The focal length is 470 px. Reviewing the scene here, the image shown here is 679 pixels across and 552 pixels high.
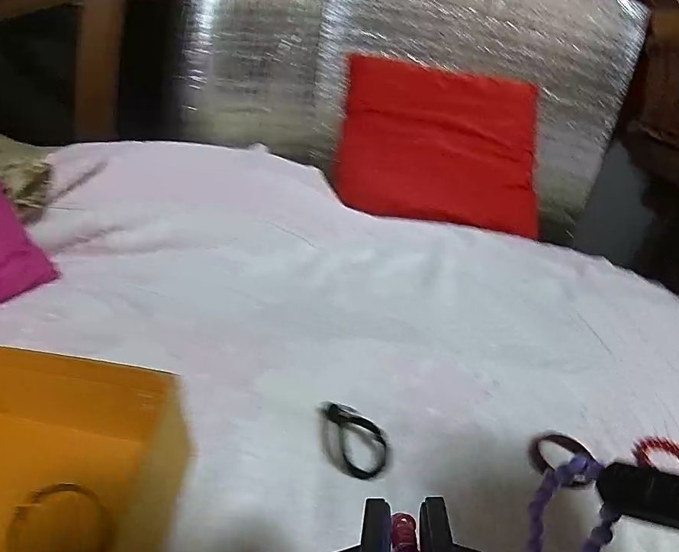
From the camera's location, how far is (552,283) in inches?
23.08

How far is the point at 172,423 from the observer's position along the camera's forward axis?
0.706 feet

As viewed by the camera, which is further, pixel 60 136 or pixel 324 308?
pixel 60 136

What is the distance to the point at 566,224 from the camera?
3.542ft

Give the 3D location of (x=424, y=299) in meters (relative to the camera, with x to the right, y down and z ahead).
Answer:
(0.087, 0.023, 0.476)

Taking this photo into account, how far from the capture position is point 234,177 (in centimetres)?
64.2

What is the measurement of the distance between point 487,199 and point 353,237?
353 millimetres

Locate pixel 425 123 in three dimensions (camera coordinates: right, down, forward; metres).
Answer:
(0.157, -0.305, 0.880)

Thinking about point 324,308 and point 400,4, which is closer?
point 324,308

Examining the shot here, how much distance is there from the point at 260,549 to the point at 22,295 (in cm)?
39.9

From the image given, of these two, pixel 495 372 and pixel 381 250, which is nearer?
pixel 495 372

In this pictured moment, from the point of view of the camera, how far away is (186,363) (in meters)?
0.34

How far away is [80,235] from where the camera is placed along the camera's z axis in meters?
0.55

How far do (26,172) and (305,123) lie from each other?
0.64m

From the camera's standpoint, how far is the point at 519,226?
33.68 inches

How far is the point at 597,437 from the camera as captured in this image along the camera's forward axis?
0.31m

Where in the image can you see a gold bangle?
[59, 536]

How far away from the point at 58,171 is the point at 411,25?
0.73m

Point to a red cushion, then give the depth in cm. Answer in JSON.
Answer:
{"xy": [440, 146], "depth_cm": 86.3}
